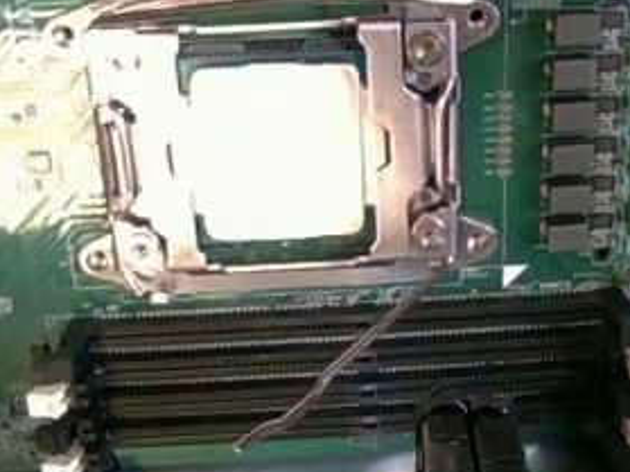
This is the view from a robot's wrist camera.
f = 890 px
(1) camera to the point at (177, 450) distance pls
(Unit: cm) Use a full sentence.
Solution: Measured from the camera, the point at (177, 450) is 24.9 cm away.
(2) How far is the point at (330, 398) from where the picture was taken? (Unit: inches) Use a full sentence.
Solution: The point at (330, 398) lies at roughly 9.5 in from the camera.
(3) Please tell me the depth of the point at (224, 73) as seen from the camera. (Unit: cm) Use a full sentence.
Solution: The point at (224, 73) sits 20.0 cm from the camera.
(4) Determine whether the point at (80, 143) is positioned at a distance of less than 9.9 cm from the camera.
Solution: No.
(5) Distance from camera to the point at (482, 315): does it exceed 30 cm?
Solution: No.
